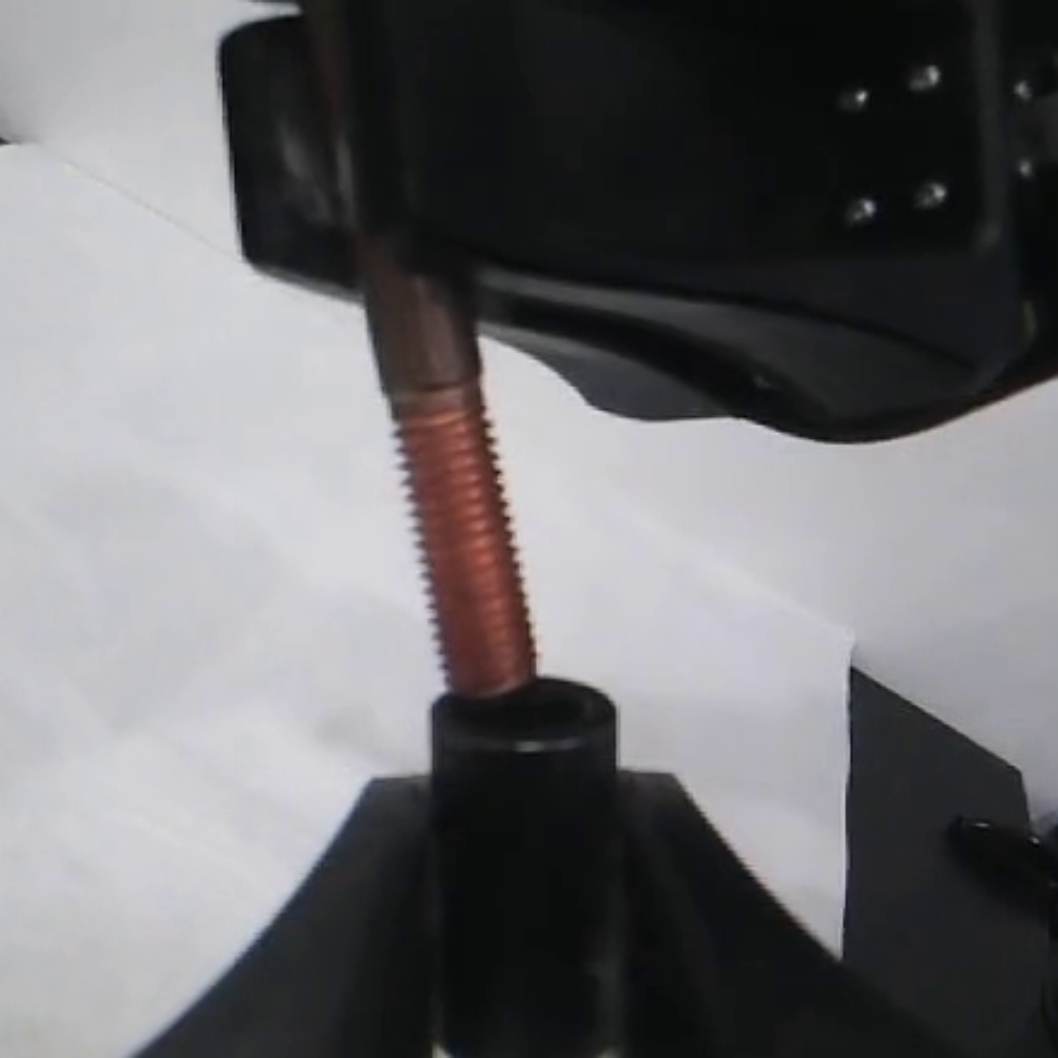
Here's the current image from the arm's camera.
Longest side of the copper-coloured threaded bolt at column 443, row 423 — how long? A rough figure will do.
~3 cm
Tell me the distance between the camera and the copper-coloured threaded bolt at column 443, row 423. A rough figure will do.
~10 cm
